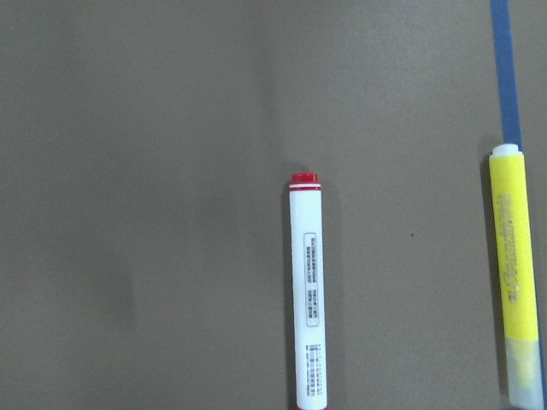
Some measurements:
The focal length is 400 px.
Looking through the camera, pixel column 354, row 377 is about 8.1 inches away.
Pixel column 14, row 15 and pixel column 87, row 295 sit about 5.7 inches from each other.
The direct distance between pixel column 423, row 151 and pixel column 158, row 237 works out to 5.7 inches.
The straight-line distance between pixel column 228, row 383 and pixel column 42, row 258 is 4.4 inches.
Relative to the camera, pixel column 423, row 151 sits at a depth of 8.3 inches.
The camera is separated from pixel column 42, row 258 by 7.7 inches.
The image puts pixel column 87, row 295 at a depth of 7.8 inches.
